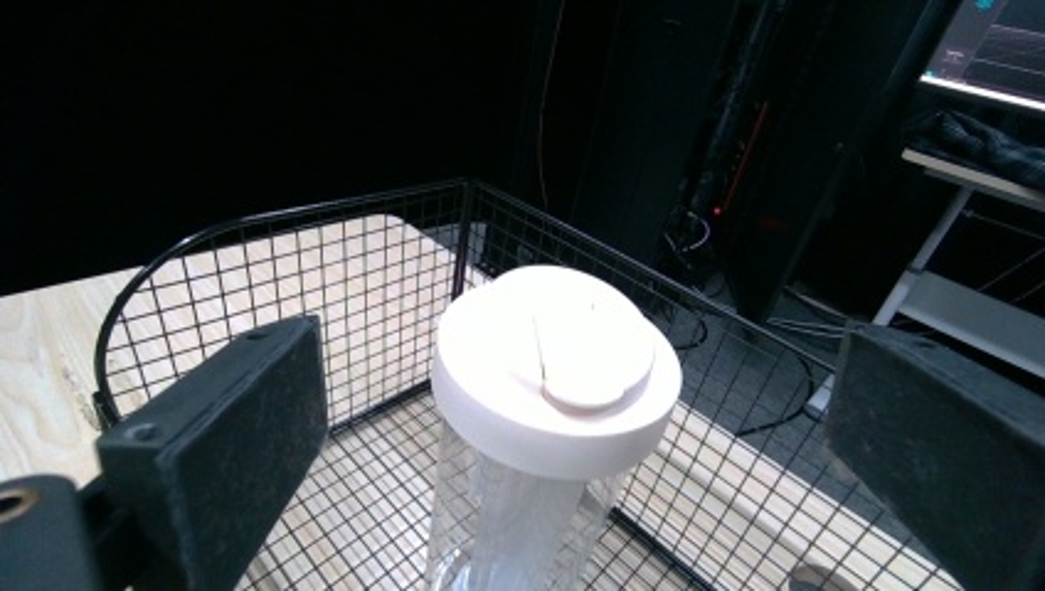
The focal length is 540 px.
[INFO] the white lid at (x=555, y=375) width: 3 inches.
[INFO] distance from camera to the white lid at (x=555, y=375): 6 inches.
